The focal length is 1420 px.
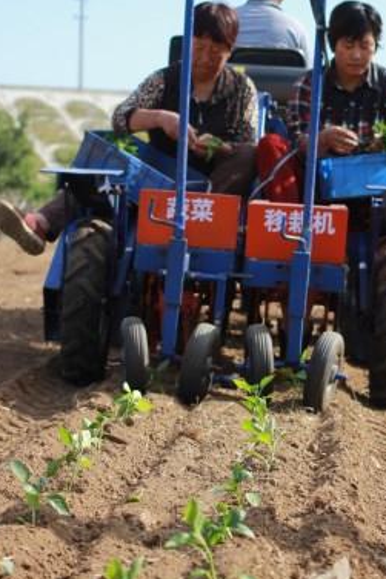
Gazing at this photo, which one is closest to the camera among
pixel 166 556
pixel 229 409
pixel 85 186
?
pixel 166 556

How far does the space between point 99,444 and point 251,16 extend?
4.78m

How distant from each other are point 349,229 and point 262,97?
1.29 m

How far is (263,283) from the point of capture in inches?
288

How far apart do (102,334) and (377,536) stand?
2.96 m

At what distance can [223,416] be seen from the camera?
6782 mm

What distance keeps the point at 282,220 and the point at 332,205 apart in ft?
1.89

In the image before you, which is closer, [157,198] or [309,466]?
[309,466]

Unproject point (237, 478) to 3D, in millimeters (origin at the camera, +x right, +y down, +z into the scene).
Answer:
(152, 642, 4829)

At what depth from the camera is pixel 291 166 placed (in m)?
7.77

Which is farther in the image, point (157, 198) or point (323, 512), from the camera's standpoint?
point (157, 198)

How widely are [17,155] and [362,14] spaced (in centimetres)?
1853

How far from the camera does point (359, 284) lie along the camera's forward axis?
7797 mm

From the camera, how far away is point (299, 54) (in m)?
9.71

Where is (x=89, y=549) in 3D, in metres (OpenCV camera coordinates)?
(-0.33, 0.84, 4.59)

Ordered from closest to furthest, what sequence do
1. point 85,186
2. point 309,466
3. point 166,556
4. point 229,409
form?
point 166,556
point 309,466
point 229,409
point 85,186

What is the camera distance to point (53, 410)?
7.09m

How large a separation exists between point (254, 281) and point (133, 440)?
151cm

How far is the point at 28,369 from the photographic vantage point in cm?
799

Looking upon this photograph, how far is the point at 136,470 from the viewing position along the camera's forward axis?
225 inches

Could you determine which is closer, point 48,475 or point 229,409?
point 48,475

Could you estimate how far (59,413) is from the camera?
6801mm

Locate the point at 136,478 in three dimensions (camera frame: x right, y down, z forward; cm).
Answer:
(-22, 74, 560)
